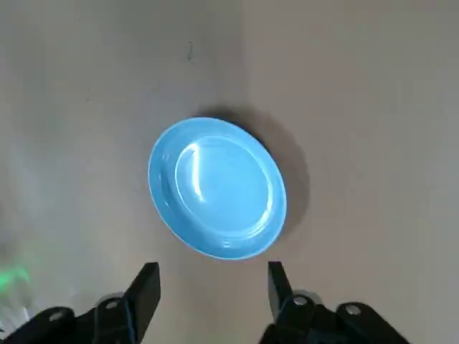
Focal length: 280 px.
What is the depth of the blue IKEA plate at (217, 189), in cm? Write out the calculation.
Real size ≈ 19.7 cm
Opposite edges: (169, 127), (265, 249)
Apparent size = √((265 - 169)² + (249 - 127)²) = 155 px
Distance from the camera = focal length · real size / apparent size = 280 · 19.7 / 155 = 35.6 cm
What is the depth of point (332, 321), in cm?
10.0
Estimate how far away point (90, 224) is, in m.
0.525
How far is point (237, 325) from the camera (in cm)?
45.0
